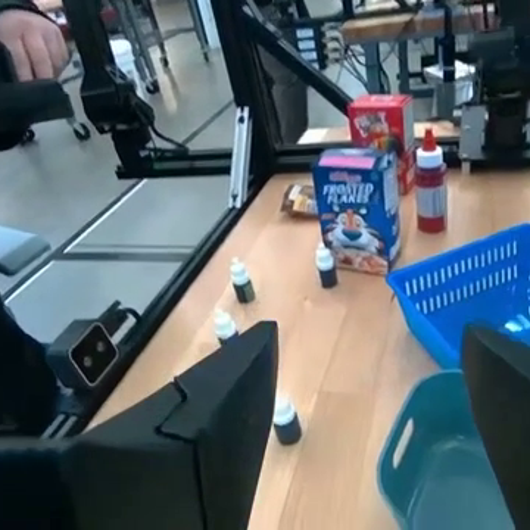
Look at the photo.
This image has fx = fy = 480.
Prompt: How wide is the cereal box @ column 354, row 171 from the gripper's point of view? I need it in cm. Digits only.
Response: 8.0

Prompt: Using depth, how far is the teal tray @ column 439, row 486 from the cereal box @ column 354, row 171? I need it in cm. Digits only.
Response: 27.3

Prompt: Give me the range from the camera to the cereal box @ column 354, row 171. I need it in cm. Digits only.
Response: 44.6

